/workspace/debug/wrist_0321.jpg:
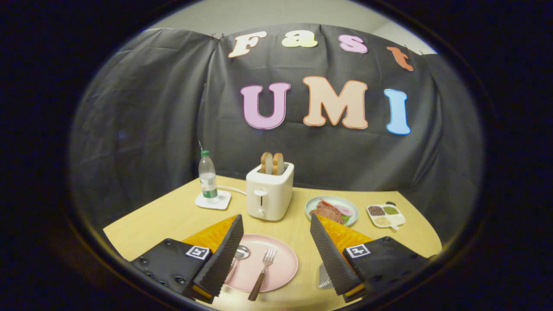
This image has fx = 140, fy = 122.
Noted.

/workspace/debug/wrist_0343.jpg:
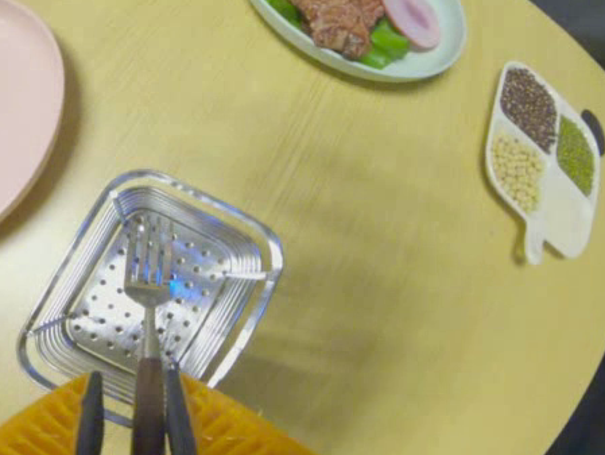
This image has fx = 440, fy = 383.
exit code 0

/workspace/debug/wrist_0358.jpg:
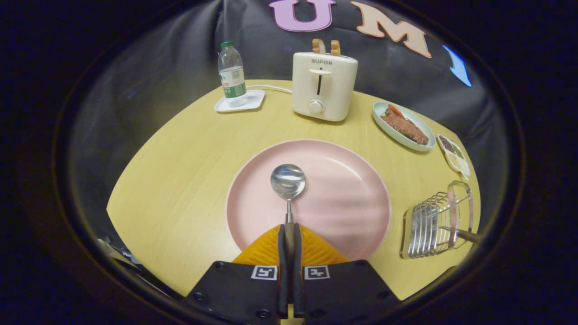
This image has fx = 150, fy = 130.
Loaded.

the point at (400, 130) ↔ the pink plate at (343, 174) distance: 20.1 centimeters
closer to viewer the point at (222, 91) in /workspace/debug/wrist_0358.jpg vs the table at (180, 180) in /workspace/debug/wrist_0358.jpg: the table at (180, 180) in /workspace/debug/wrist_0358.jpg
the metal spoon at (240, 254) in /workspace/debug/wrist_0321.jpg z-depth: 26.1 centimeters
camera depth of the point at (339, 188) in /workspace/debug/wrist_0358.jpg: 19.7 centimeters
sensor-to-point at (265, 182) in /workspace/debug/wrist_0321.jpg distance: 39.1 centimeters
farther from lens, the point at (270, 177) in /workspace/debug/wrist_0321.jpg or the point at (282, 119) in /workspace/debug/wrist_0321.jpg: the point at (282, 119) in /workspace/debug/wrist_0321.jpg
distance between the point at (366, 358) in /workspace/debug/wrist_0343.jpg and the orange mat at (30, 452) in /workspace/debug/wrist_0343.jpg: 23.6 centimeters
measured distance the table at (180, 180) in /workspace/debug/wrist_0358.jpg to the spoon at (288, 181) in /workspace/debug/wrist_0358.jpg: 19.8 centimeters
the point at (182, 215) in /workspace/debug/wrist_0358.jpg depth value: 17.2 centimeters
